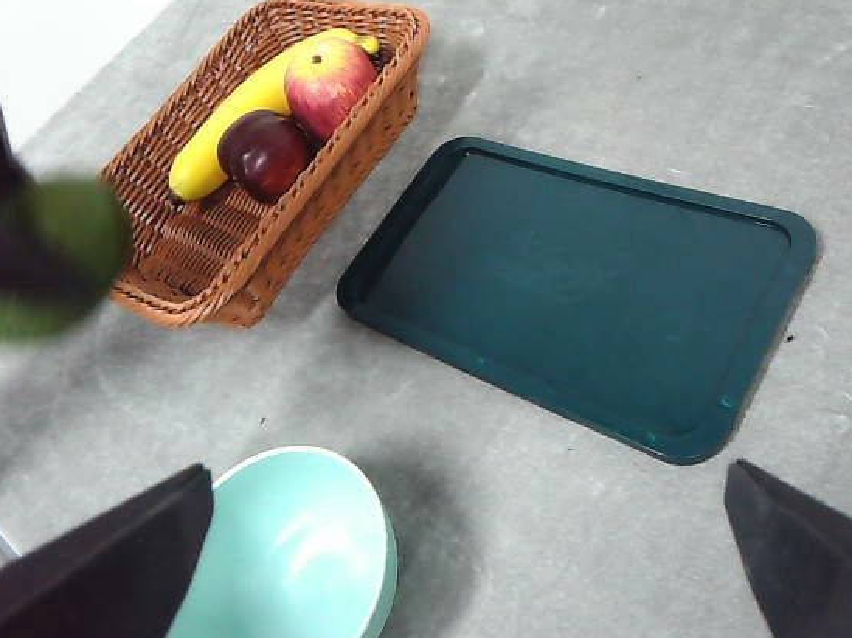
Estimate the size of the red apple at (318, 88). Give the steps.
True size ~ 6.5 cm
Endpoints: (296, 115), (354, 45)
Apparent size = sqrt((354 - 296)**2 + (115 - 45)**2) = 91 px
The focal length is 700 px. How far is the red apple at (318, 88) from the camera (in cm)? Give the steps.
Distance from the camera = focal length * true size / apparent size = 700 * 6.5 / 91 = 50.0 cm
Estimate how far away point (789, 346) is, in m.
0.363
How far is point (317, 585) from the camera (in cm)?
37.1
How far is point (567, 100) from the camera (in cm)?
50.8
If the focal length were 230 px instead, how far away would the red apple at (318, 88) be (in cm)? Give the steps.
Distance from the camera = focal length * true size / apparent size = 230 * 6.5 / 91 = 16.4 cm
